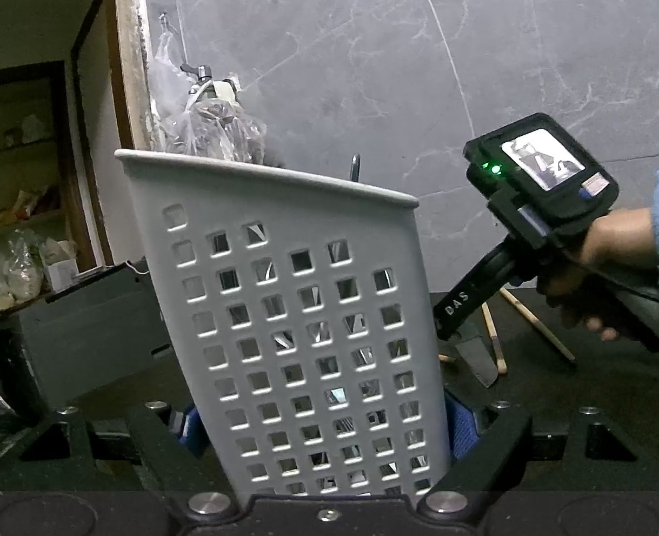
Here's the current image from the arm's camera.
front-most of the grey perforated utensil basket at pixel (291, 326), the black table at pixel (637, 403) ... the grey perforated utensil basket
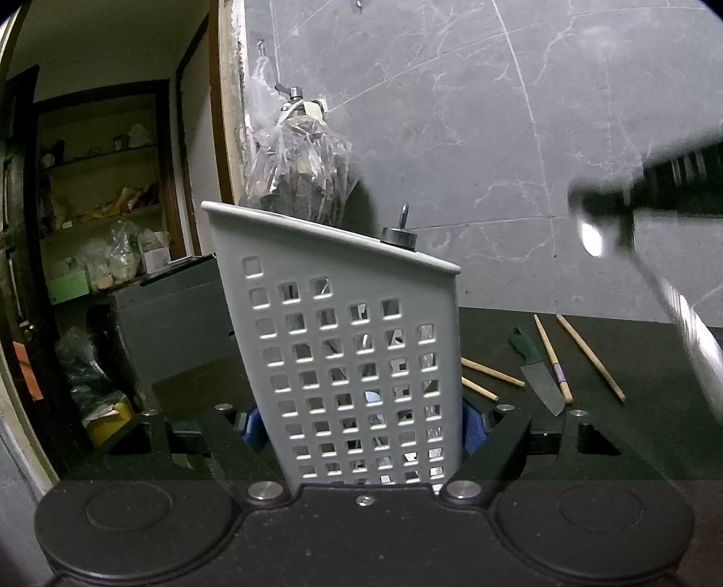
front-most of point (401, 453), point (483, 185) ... point (401, 453)
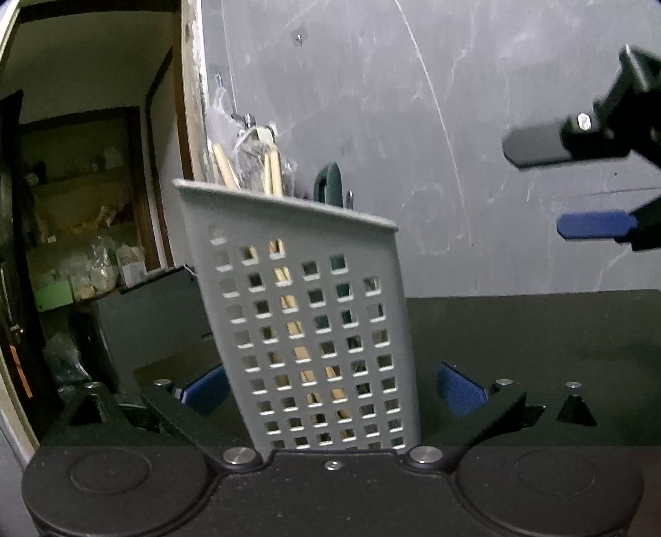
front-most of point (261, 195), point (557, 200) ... point (261, 195)
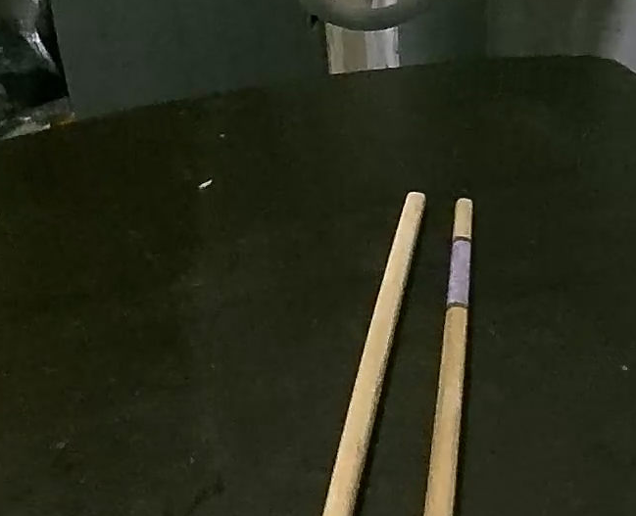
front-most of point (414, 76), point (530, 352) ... point (530, 352)
